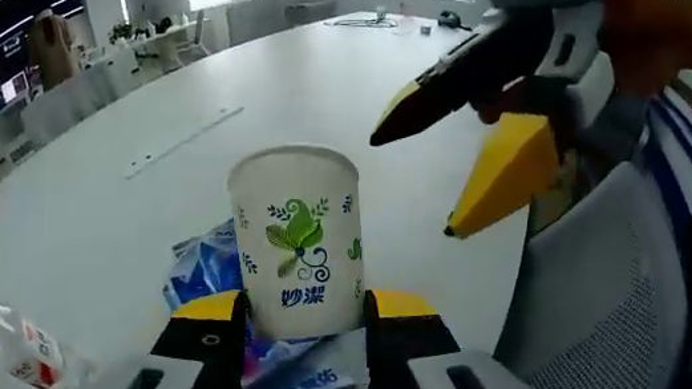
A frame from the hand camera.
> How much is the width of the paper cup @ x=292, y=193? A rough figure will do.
2 inches.
